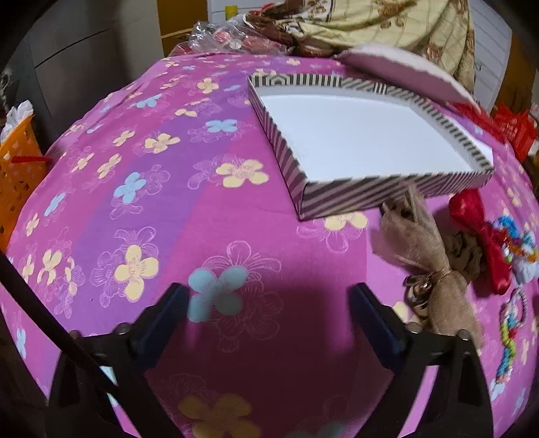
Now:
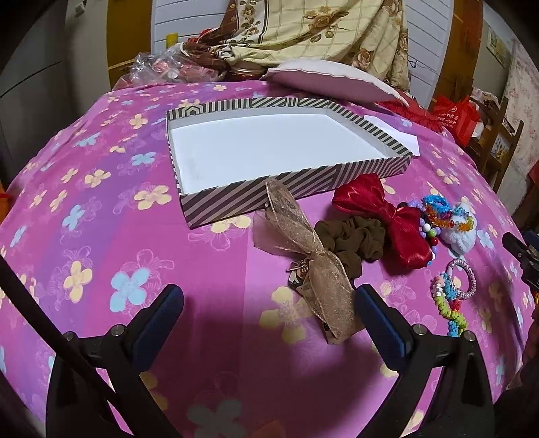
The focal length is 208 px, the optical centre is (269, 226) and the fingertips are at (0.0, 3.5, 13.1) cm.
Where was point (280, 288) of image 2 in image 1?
[397, 303]
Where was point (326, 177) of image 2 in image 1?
[437, 184]
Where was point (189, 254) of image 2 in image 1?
[301, 254]
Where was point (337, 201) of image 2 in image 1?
[454, 215]
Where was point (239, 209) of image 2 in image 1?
[358, 205]
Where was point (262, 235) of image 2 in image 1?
[381, 239]
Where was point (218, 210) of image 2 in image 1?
[339, 203]
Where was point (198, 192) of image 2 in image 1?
[331, 181]
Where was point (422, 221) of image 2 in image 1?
[504, 246]
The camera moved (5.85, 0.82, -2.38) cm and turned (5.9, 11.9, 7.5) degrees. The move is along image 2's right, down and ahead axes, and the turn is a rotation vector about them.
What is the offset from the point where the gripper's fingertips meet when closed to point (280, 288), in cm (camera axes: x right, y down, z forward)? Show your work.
In image 1: (397, 303)
Lens distortion: too large to triangulate
Estimated depth ≈ 14.3 cm
Right of the camera = (x - centre x) · depth / focal length = (280 - 269) · 14.3 / 208 = 0.8 cm
Down from the camera = (y - centre y) · depth / focal length = (288 - 226) · 14.3 / 208 = 4.3 cm
Offset = (right, down, depth) - fingertips = (0.8, 4.3, 14.3) - (0.0, 3.5, 13.1) = (0.8, 0.8, 1.2) cm
Between the fingers? maybe
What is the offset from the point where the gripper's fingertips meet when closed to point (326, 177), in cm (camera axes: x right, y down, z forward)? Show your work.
In image 1: (437, 184)
Lens distortion: too large to triangulate
Estimated depth ≈ 19.5 cm
Right of the camera ≈ 5.6 cm
Down from the camera ≈ -4.8 cm
Offset = (right, down, depth) - fingertips = (5.6, -4.8, 19.5) - (0.0, 3.5, 13.1) = (5.6, -8.3, 6.4) cm
Between the fingers? no
